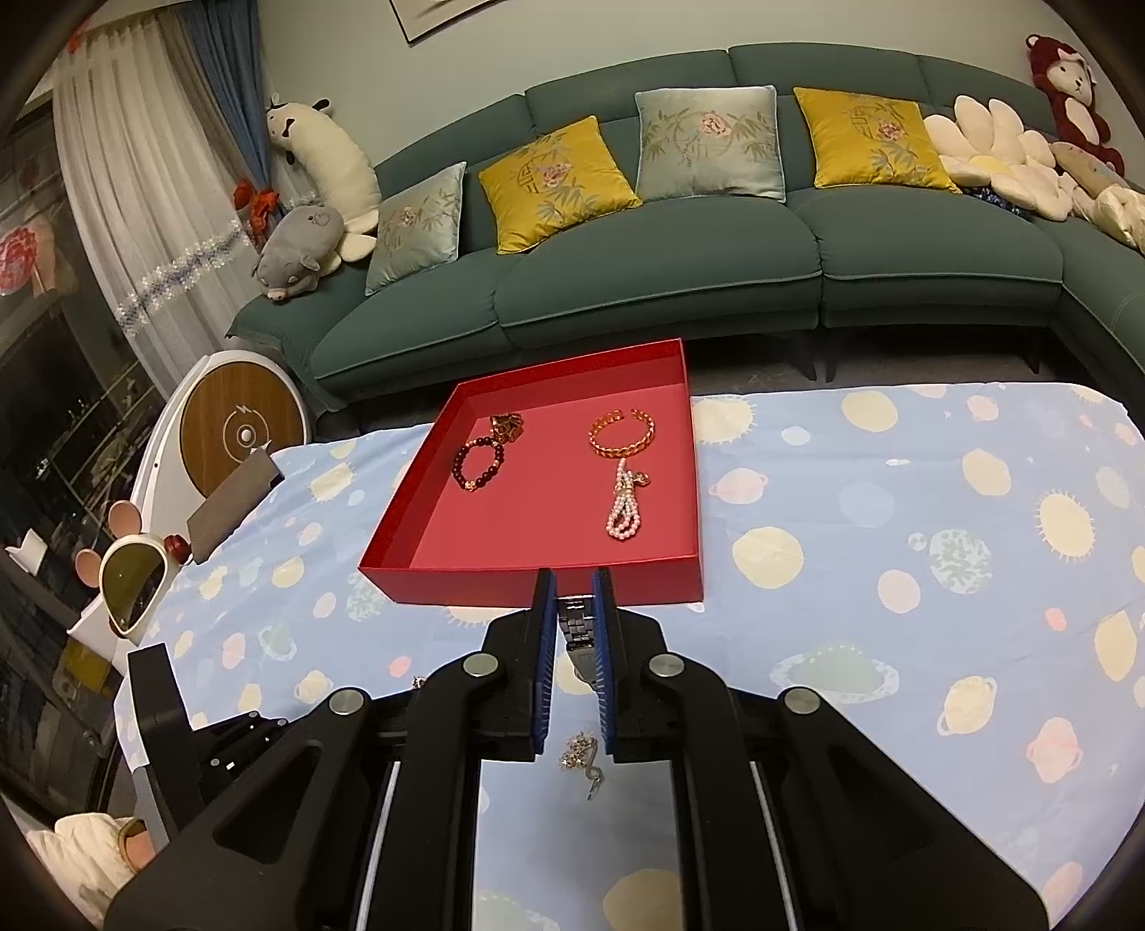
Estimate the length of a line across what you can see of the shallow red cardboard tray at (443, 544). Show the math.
Real size ≈ 24.5 cm
Edge pixels: (399, 485), (695, 470)
Apparent size = √((695 − 399)² + (485 − 470)²) = 296 px
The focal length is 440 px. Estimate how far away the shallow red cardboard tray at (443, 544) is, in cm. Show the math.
Depth = focal length × real size / apparent size = 440 × 24.5 / 296 = 36.4 cm
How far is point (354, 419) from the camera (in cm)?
146.4
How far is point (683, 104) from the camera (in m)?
0.887
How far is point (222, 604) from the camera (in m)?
0.390
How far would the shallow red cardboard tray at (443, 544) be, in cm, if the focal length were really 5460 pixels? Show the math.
Depth = focal length × real size / apparent size = 5460 × 24.5 / 296 = 451.9 cm
